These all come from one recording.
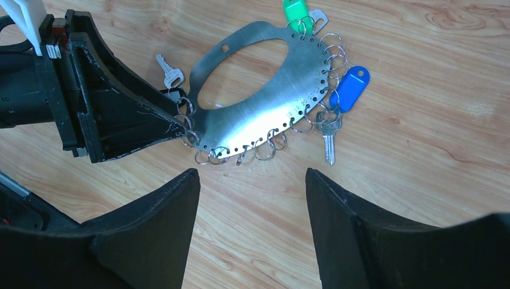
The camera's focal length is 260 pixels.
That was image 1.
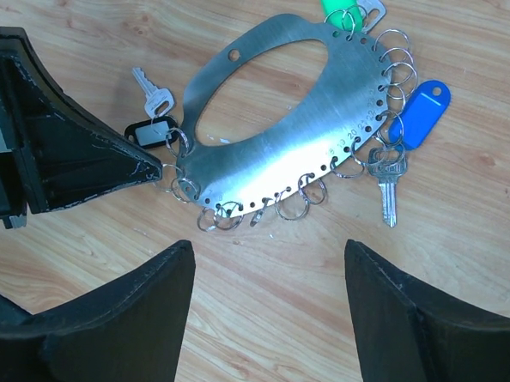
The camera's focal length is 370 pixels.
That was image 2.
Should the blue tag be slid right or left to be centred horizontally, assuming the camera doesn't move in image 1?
left
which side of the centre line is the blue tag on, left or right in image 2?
right
